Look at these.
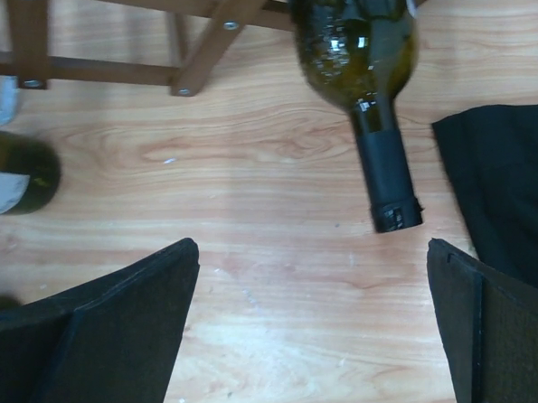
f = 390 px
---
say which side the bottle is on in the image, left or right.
left
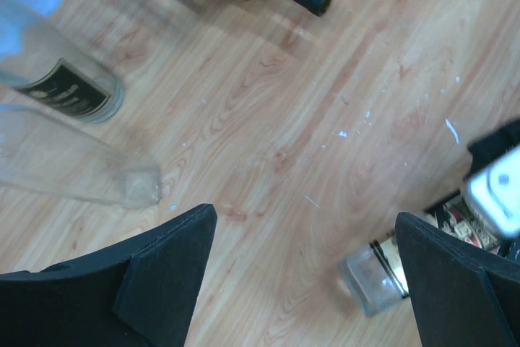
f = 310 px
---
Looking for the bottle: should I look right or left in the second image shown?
left
